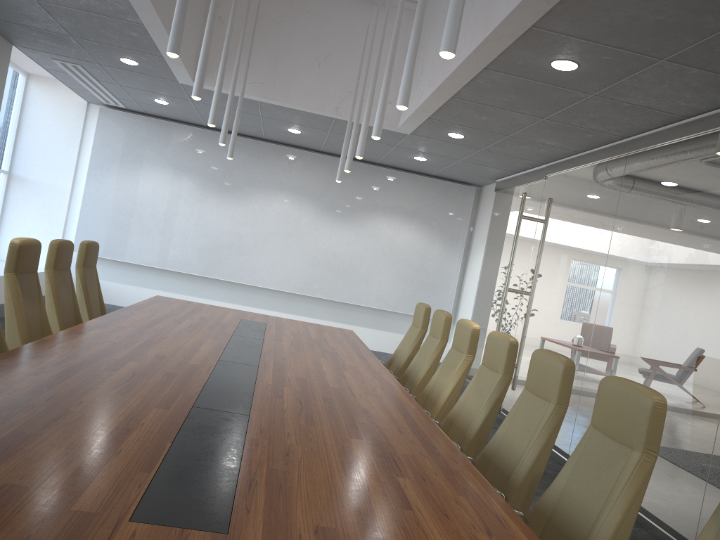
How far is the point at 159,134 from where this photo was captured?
10509mm

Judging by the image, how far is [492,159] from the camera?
8863 mm

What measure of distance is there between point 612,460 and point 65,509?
83.3 inches

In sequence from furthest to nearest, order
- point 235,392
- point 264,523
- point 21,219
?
1. point 21,219
2. point 235,392
3. point 264,523

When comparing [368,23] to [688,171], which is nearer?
[688,171]

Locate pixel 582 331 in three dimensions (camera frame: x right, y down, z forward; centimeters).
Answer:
(240, 66, 673)

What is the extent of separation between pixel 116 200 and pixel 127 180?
390 mm

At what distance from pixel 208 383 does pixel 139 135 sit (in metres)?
8.19

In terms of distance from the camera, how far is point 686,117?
5.48 metres

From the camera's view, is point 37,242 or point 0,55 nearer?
point 37,242

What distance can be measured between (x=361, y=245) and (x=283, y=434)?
8400 millimetres

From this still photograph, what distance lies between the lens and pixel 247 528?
68.8 inches

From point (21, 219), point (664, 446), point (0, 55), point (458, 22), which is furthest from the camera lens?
point (21, 219)

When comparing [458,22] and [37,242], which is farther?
[37,242]

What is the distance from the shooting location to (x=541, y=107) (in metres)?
6.01

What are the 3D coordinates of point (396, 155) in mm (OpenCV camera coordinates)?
(579, -1826, 9966)

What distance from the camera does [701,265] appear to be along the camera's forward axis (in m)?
5.05

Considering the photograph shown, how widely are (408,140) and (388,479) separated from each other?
680cm

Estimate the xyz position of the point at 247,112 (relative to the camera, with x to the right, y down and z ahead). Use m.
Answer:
(-1.60, -2.24, 8.88)

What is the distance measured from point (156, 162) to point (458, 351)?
7.33 m

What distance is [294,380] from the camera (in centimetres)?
388

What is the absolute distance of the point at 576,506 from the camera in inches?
107

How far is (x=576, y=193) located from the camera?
749cm
